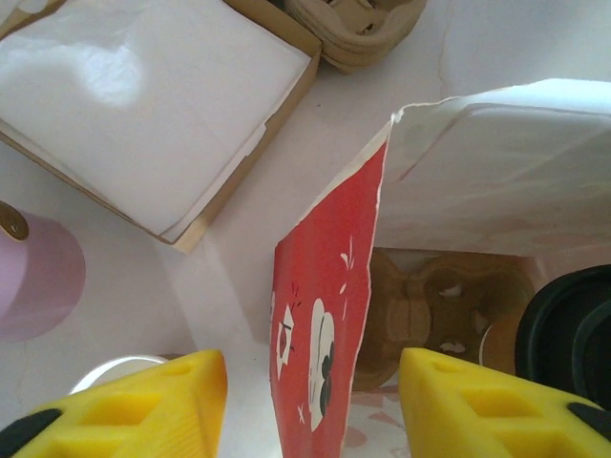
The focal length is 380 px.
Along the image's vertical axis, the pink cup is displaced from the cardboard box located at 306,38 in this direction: down.
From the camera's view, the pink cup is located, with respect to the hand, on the left.
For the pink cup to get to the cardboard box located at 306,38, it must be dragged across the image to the right.
